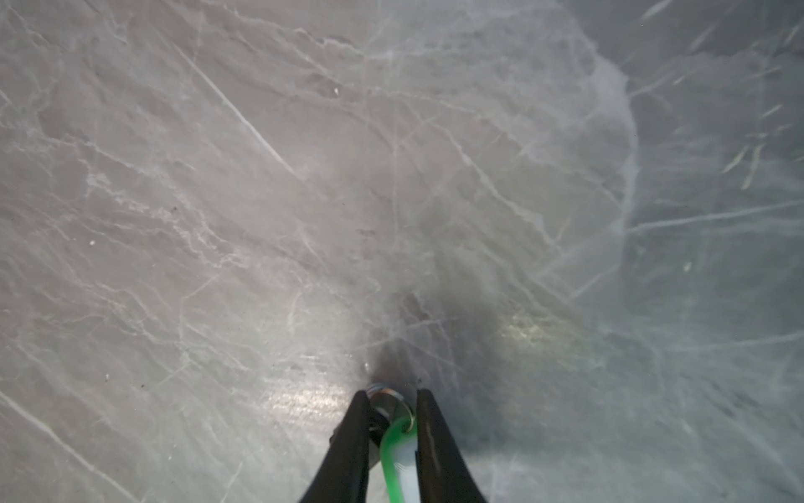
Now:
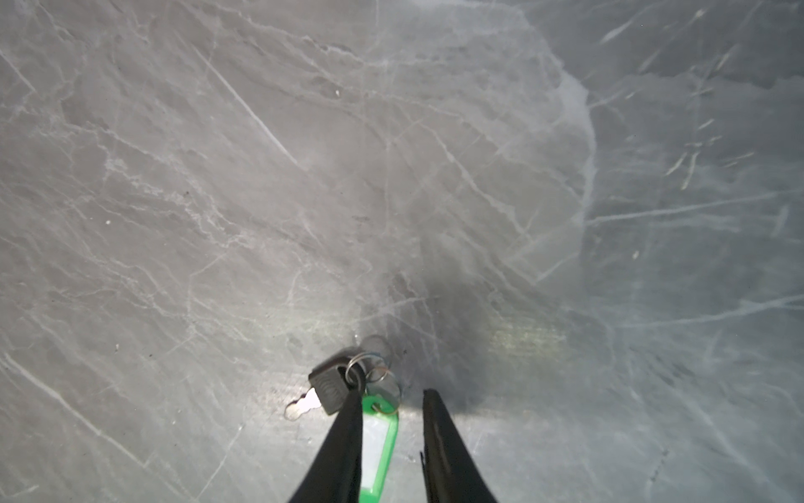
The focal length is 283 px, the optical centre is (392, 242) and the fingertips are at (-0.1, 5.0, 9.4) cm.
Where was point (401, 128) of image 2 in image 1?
[410, 128]
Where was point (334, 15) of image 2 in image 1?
[330, 3]
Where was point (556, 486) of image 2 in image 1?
out of view
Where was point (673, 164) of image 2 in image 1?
[731, 159]
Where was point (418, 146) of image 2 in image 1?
[429, 148]
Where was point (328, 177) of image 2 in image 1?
[328, 187]
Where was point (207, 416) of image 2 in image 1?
[205, 451]
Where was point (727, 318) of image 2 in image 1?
[798, 339]
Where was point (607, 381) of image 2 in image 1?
[655, 413]
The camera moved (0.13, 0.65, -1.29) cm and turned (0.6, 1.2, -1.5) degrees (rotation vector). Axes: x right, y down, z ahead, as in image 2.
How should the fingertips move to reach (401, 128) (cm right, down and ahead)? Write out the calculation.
In image 1: (410, 128)
Lens distortion: small
Without the rotation = (410, 128) rotated by (-0.6, -1.2, 1.5) degrees = (407, 132)
Parallax in x = 407 - 401 = 6 px, too small to triangulate
Depth ≈ 11.2 cm
Right of the camera ≈ 0.4 cm
Down from the camera ≈ -4.2 cm
From the fingertips = (right, down, depth) - fingertips = (0.4, -4.2, 11.2) - (-0.1, 5.0, 9.4) = (0.5, -9.2, 1.8) cm
If I closed now, would that point be between the fingertips? no
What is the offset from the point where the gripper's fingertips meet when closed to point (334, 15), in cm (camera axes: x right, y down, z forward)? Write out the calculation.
In image 1: (330, 3)
Lens distortion: small, but non-square pixels can throw off triangulation
Depth ≈ 11.3 cm
Right of the camera ≈ -2.3 cm
Down from the camera ≈ -8.5 cm
From the fingertips = (right, down, depth) - fingertips = (-2.3, -8.5, 11.3) - (-0.1, 5.0, 9.4) = (-2.2, -13.5, 1.9) cm
If I closed now, would that point be between the fingertips? no
